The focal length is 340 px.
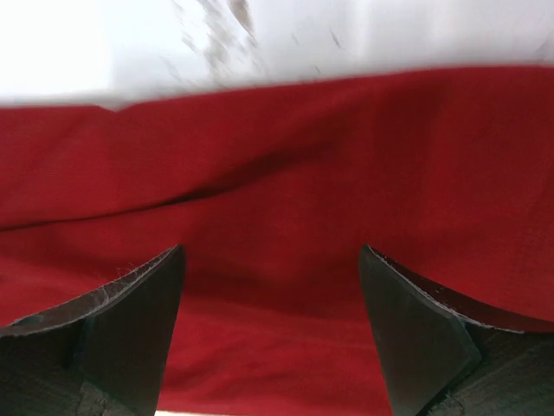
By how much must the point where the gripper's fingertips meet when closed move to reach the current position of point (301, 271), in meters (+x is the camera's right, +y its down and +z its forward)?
(0.015, 0.011, 0.021)

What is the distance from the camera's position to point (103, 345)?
0.260 ft

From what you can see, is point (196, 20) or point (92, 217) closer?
point (196, 20)

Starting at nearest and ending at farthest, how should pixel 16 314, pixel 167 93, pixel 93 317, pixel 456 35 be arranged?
pixel 93 317 < pixel 456 35 < pixel 167 93 < pixel 16 314

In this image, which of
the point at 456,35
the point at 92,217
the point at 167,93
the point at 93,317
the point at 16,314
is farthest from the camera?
the point at 16,314

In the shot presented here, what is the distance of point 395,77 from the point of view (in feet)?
0.441

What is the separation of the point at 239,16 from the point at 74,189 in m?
0.112

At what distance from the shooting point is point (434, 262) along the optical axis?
0.161 metres

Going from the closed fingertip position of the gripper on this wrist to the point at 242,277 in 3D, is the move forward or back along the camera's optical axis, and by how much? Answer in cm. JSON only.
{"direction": "forward", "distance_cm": 2.7}

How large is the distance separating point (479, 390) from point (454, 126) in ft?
0.351

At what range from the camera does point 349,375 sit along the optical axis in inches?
7.52

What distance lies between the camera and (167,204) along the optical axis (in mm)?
166

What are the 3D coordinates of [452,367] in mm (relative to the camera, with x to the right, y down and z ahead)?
(38, 34, 72)

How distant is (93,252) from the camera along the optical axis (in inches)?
6.96

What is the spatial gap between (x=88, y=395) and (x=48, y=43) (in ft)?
0.492

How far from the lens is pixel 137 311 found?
9.8 cm

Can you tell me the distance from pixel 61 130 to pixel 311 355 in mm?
172

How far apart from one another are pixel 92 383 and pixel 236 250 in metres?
0.100

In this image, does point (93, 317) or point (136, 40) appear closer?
point (93, 317)

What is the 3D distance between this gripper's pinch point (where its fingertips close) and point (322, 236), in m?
0.028

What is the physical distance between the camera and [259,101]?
14.3cm

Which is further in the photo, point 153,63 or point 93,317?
point 153,63

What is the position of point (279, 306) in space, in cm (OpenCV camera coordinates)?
(0.2, 5.1, 17.8)

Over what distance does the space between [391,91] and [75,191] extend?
15.3cm

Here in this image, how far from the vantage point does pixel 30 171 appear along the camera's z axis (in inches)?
6.53

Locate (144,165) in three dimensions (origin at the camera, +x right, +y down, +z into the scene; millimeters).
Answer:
(-61, -20, 158)

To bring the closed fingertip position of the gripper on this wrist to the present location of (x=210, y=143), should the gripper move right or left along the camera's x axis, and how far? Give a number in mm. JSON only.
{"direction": "left", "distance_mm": 27}
